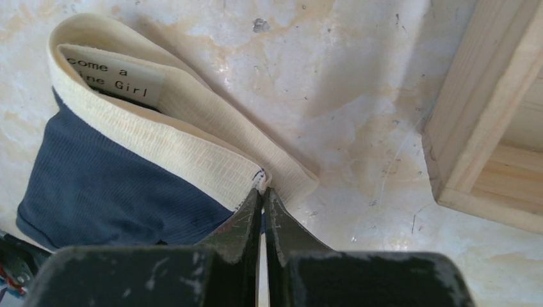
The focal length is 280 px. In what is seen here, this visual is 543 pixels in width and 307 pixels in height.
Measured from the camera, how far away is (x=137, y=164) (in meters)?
0.190

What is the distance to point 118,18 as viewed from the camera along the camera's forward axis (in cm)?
14.6

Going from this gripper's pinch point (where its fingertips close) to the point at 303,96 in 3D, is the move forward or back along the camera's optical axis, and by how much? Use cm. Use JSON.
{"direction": "back", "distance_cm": 2.0}

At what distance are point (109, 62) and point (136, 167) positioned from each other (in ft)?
0.249

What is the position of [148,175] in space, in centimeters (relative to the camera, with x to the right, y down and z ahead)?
(-8.5, 1.4, 19.1)

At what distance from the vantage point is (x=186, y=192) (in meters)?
0.184

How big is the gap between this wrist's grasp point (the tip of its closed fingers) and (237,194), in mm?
15

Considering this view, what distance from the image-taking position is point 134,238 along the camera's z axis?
0.730ft

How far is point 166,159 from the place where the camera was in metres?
0.149

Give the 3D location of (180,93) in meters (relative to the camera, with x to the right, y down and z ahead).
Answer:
(-0.048, -0.033, 0.146)

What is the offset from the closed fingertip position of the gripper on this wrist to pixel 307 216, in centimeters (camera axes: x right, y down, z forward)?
(2.4, 1.5, 1.1)

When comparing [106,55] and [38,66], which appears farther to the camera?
[38,66]

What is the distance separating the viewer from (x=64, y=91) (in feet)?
0.452

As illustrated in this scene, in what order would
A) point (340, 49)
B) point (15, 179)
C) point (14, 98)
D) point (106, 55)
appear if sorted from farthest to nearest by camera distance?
1. point (15, 179)
2. point (14, 98)
3. point (106, 55)
4. point (340, 49)

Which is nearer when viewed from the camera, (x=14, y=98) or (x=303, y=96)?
(x=303, y=96)

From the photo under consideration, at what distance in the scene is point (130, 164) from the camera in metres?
0.192

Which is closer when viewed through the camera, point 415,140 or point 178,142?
point 415,140

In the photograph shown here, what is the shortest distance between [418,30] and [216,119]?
3.88 inches

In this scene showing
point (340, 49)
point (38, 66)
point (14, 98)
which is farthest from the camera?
point (14, 98)

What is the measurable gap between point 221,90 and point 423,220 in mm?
121

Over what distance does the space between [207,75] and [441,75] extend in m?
0.106

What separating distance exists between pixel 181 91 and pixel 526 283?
0.194 metres

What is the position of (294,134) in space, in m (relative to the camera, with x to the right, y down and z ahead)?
(0.012, -0.010, 0.140)

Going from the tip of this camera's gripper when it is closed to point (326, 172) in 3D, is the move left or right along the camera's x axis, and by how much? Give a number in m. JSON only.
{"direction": "right", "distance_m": 0.032}

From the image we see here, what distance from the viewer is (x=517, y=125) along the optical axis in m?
0.101

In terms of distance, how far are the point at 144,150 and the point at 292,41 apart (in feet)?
0.313

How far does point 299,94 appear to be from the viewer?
5.10 inches
